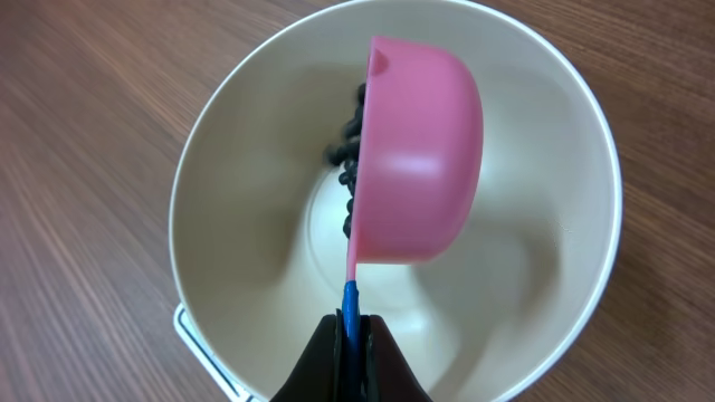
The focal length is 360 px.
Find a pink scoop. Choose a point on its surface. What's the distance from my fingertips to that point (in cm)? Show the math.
Where the fingertips would meet: pixel (353, 333), depth ≈ 9.5 cm
Pink scoop: pixel (420, 140), depth ≈ 9.0 cm
Forward = object depth − fingertip depth = 9.0 − 9.5 = -0.5 cm
Right of the fingertips ≈ 1.7 cm
Down from the fingertips ≈ -5.0 cm
Straight-line distance = √(forward² + right² + down²) = √((-0.5)² + 1.7² + (-5.0)²) = 5.3 cm
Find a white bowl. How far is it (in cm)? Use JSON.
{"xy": [485, 310], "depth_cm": 16.1}
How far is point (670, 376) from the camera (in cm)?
17.4
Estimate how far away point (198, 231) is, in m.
0.161
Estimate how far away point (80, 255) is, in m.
0.301
